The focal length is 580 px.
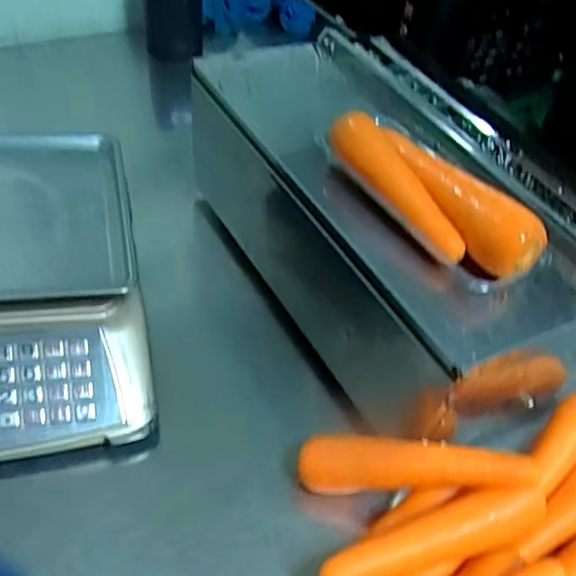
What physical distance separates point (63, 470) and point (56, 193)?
0.271m

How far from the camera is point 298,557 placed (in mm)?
457

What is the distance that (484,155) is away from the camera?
0.633m

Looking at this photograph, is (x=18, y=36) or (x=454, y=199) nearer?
(x=454, y=199)

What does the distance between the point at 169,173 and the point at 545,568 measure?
1066 mm

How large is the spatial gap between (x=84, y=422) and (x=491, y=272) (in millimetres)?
367

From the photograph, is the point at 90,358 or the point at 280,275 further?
the point at 280,275

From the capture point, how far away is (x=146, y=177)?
129.2cm

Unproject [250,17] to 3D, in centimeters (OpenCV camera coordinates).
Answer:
(-7.0, -47.3, 118.9)

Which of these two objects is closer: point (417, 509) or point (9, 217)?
point (417, 509)

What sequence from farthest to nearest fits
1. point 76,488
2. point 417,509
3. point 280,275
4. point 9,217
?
point 280,275, point 9,217, point 76,488, point 417,509

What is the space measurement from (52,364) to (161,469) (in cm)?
14.0

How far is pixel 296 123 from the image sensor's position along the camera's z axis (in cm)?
112.6

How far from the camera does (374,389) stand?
3.316ft

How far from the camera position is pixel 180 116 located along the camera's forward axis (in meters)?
1.135

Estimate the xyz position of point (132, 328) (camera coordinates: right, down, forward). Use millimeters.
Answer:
(-145, 42, 541)

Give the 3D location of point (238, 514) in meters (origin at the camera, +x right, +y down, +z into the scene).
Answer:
(-0.047, 0.207, 0.495)

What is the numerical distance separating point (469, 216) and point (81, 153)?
0.406 m

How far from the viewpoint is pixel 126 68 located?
1.072 metres

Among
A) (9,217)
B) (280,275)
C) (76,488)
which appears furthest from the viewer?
(280,275)

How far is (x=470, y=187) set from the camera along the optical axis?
51.8cm

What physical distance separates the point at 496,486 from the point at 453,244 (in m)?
0.198

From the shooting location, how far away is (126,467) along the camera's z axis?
534mm
